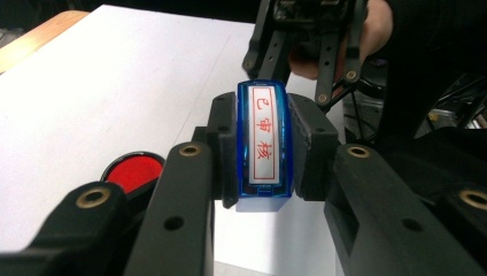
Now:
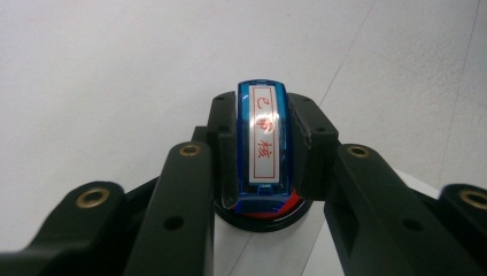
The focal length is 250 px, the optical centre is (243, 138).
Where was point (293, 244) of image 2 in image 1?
hidden
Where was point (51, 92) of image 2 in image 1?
[0, 178]
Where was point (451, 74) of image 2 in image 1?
hidden
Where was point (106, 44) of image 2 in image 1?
[36, 141]
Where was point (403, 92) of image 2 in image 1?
hidden
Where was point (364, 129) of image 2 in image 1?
hidden
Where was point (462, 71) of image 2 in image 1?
hidden
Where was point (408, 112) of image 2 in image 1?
hidden
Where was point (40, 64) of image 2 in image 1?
out of view
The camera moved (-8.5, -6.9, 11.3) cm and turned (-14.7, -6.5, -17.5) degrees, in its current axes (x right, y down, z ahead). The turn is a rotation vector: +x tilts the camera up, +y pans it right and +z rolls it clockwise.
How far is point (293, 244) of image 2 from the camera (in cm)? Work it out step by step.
In image 1: hidden, so can't triangulate
Depth ~ 13.7 cm
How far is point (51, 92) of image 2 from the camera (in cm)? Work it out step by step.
In image 1: (0, 178)
Lens distortion: small
Corrected for the turn = (0, 178) rotated by (14.7, 6.5, 17.5) degrees = (53, 48)
Shift in y = 48 - 92 = -44 px
Pixels from centre = 48 - 138 = -90 px
Depth = (focal length * move down - pixels from centre * move ahead) / shift = (250 * (-6.9) - (-90) * 11.3) / (-44) = (-1725 - (-1017)) / (-44) = -708 / (-44) = 16.1 cm
